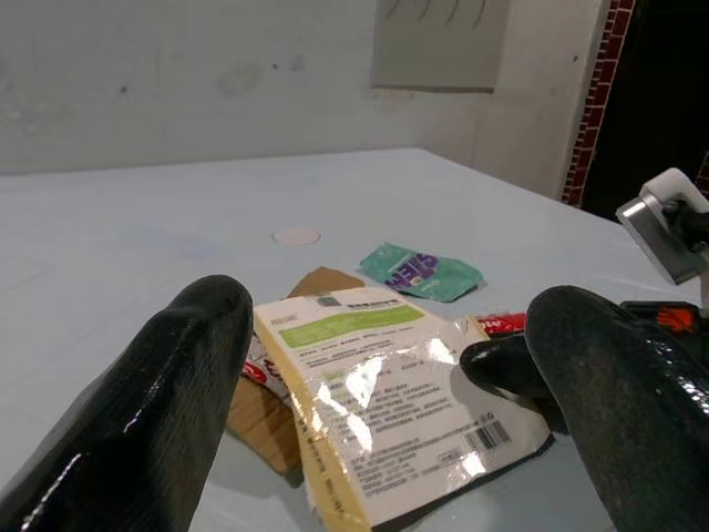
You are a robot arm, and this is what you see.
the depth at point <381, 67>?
around 33.8 in
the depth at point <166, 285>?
around 14.7 in
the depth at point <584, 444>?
around 3.2 in
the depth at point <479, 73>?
around 36.0 in
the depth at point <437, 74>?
around 34.9 in
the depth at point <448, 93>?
around 35.7 in
